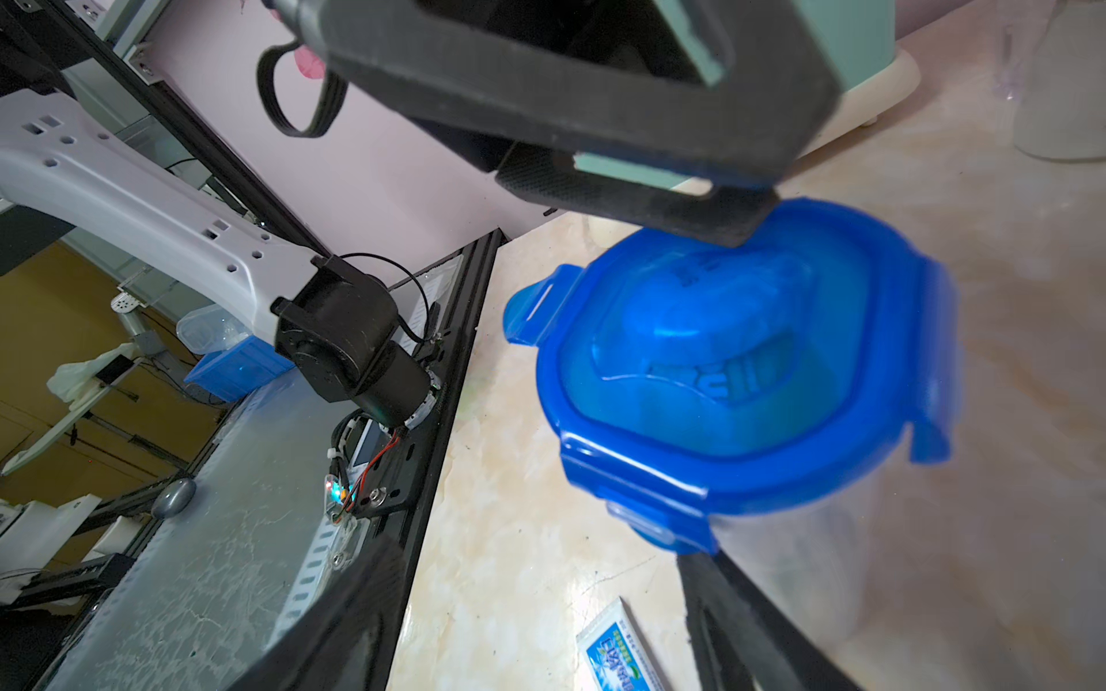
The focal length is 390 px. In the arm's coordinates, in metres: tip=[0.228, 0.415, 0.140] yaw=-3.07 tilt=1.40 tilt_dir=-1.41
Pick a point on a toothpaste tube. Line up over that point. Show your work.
Toothpaste tube: pixel (608, 641)
Where the gripper would land: (676, 687)
Offset right in the picture ≈ -0.027 m
Offset up in the picture ≈ 0.017 m
Picture right, in the arm's axes = (cos(yaw), sin(yaw)) = (cos(-3.07), sin(-3.07)) = (-0.997, -0.072)
Picture up, in the arm's axes = (-sin(yaw), cos(yaw)) = (0.072, -0.997)
Move = offset right × picture right + offset up × picture up = -0.027 × (-0.997, -0.072) + 0.017 × (0.072, -0.997) = (0.028, -0.015) m
Target = tip + move = (0.228, 0.415) + (0.028, -0.015) = (0.256, 0.400) m
Length of the move = √(0.028² + (-0.015)²) = 0.032 m
Already lined up (within 0.02 m)? 0.032 ≥ 0.02, so no
